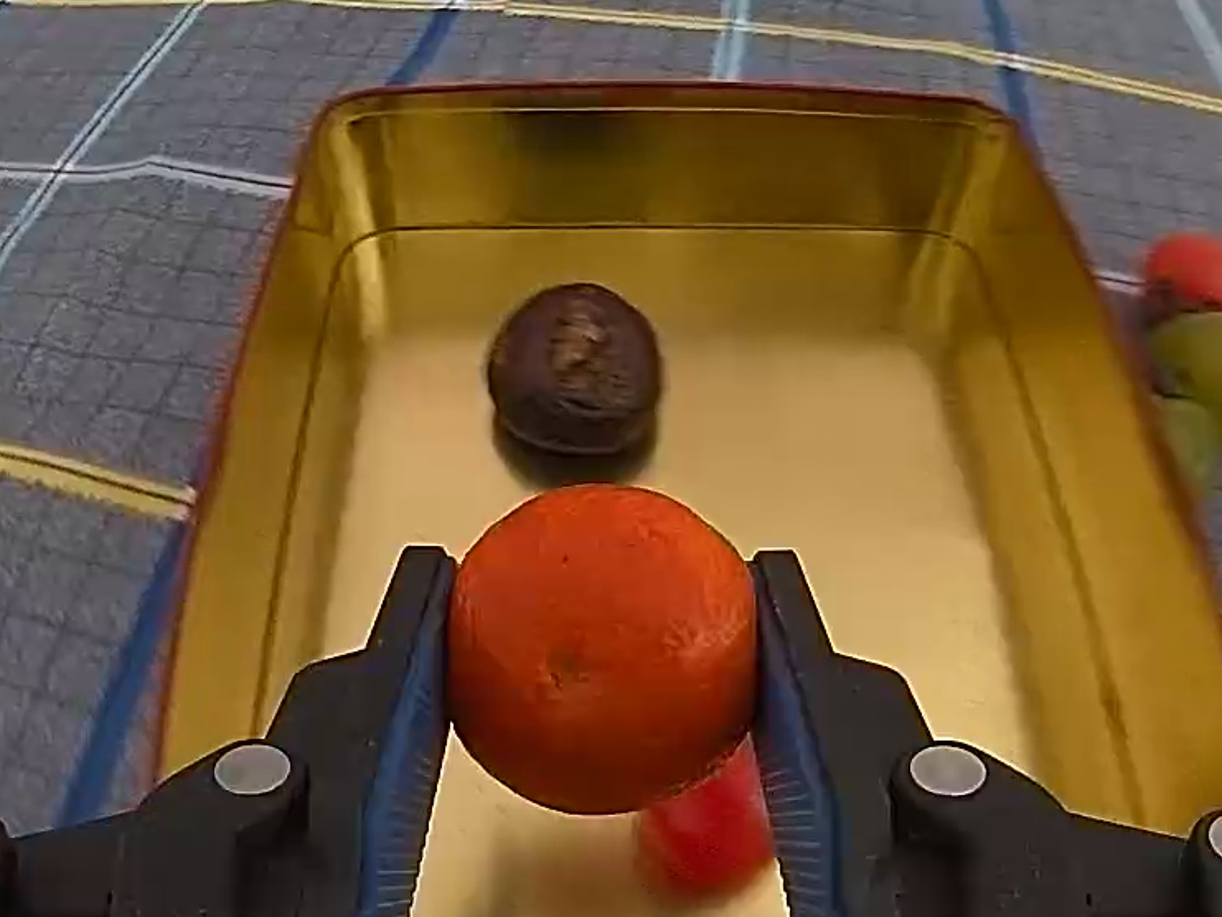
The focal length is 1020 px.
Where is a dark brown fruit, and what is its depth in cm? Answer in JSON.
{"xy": [574, 360], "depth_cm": 21.9}
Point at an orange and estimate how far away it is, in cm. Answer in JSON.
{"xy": [602, 612], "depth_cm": 10.1}
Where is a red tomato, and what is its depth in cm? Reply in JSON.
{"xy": [703, 843], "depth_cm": 15.6}
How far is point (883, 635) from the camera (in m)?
0.200
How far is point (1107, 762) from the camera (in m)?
0.174
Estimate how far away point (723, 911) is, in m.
0.161
